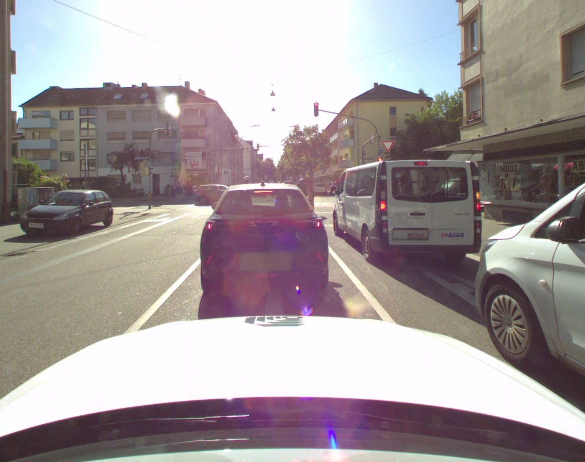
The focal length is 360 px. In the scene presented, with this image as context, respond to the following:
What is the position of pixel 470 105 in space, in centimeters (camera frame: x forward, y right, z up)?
(1517, 752, 531)

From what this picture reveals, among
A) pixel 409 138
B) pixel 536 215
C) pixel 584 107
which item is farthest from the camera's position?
pixel 409 138

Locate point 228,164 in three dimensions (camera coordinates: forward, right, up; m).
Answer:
(60.90, -11.32, 11.49)

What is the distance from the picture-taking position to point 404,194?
6.49 m

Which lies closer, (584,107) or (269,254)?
(269,254)

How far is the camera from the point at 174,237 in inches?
410

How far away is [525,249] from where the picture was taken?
120 inches

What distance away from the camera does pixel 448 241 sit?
6532mm

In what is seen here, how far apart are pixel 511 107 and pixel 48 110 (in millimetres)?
52510

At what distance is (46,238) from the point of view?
1044 centimetres

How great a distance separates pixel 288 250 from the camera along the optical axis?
4.63 metres

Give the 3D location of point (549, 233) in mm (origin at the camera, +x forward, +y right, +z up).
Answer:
(2681, 1806, -1)

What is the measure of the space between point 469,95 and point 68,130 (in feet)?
158

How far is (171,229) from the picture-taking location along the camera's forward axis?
40.1ft

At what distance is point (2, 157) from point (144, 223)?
20.4 ft

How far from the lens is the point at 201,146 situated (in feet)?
145

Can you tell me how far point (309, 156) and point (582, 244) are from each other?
59.2 metres

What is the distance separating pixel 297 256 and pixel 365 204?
292 cm

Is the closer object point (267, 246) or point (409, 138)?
point (267, 246)

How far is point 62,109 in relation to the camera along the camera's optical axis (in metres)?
44.0

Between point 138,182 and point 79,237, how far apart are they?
125ft

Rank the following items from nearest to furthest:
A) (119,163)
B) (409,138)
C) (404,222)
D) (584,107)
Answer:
(404,222)
(584,107)
(119,163)
(409,138)
